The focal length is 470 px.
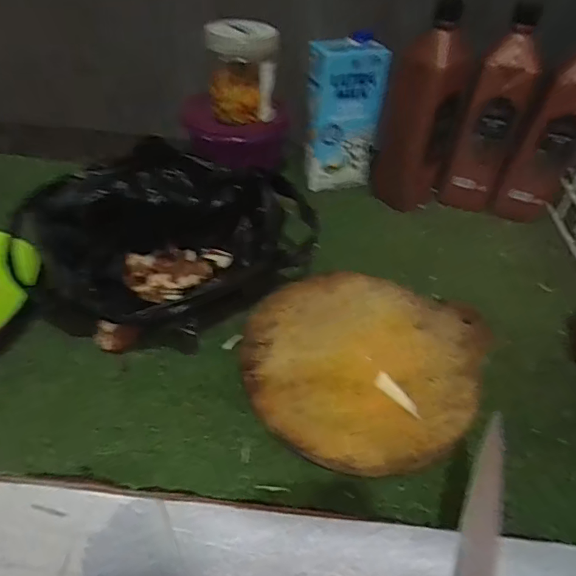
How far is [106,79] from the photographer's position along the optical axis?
149.9 cm

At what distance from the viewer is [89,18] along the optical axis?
55.13 inches

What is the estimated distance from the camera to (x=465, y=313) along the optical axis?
52.9 cm

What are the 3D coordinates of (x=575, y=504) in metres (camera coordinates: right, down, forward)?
(0.250, 0.188, 0.408)

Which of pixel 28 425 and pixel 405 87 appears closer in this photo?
pixel 28 425

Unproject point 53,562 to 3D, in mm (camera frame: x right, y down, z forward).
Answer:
(-597, 700, 1197)

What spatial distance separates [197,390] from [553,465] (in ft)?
1.100

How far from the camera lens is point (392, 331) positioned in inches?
19.89

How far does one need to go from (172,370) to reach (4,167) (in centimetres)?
46.3

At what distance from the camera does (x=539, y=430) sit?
0.463 m

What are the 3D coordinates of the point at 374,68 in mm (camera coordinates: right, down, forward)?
(117, -298, 638)

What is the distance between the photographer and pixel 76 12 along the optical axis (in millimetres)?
1398

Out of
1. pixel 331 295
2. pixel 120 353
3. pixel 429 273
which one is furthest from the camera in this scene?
pixel 429 273

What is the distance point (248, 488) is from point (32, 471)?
182mm

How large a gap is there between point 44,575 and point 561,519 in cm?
126.8

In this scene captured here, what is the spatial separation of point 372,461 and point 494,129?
481 mm

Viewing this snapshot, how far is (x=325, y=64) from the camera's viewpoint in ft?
1.998

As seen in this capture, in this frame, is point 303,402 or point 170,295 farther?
point 170,295

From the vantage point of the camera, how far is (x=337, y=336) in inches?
19.36

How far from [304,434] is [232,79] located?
0.460m

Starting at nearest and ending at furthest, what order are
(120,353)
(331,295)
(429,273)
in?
(120,353) → (331,295) → (429,273)

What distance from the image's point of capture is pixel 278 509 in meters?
0.394

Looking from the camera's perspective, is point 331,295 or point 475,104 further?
point 475,104
